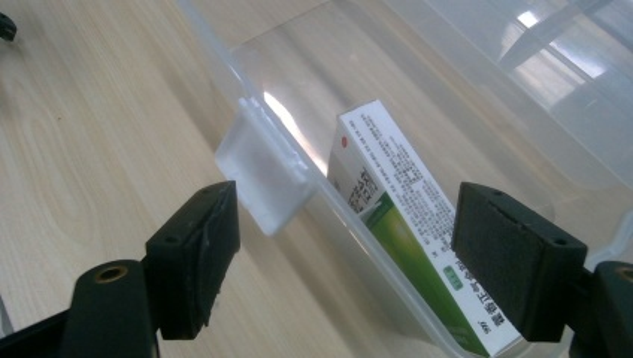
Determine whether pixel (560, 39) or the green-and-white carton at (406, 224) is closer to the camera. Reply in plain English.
The green-and-white carton at (406, 224) is the nearer one.
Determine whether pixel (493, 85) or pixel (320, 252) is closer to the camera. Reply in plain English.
Pixel (320, 252) is the nearer one.
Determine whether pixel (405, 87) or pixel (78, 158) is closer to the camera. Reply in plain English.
Pixel (78, 158) is the nearer one.
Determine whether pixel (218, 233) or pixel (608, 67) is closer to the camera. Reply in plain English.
Pixel (218, 233) is the nearer one.
